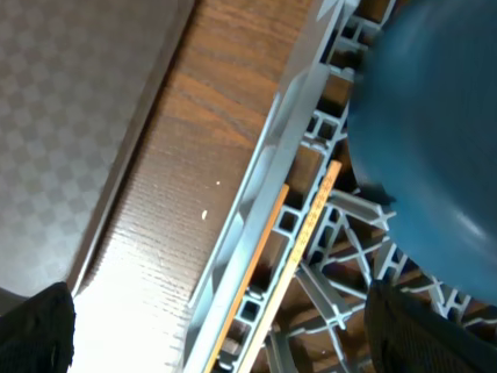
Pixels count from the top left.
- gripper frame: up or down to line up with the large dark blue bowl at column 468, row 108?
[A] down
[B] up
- B
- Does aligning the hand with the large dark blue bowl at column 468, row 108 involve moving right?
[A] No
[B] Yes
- B
